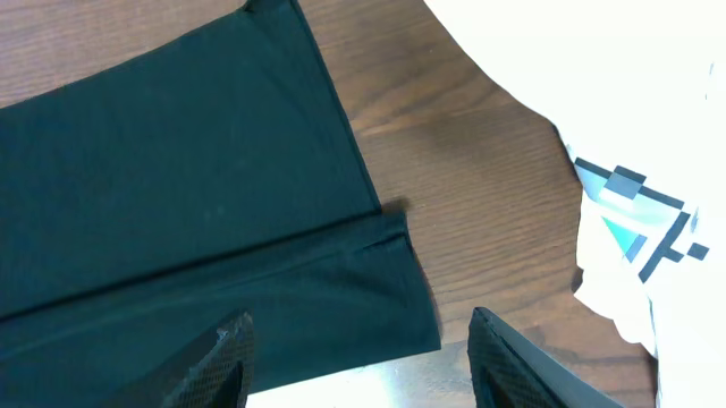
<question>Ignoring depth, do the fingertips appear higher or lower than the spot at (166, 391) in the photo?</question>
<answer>Higher.</answer>
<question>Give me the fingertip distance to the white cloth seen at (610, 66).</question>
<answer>10.6 in.</answer>
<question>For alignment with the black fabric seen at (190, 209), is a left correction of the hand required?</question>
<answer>Yes.</answer>
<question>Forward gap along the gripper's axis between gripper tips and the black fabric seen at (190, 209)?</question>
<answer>8.5 in.</answer>
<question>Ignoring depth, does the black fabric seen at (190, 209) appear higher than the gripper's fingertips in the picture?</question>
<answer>Yes.</answer>
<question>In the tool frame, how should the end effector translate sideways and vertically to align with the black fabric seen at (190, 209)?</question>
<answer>5.9 in left / 2.6 in down.</answer>
